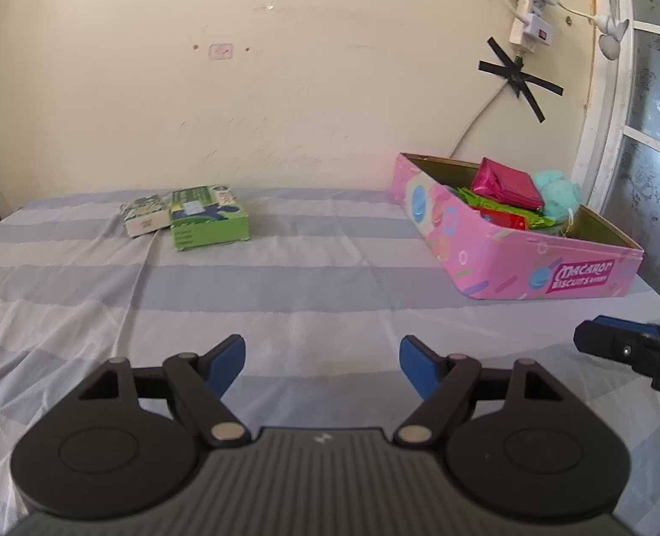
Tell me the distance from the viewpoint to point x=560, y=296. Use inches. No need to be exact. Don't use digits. Eleven inches
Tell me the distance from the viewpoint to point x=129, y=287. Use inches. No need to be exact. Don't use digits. Nine inches
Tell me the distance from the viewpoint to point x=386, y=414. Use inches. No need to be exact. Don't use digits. Seven inches
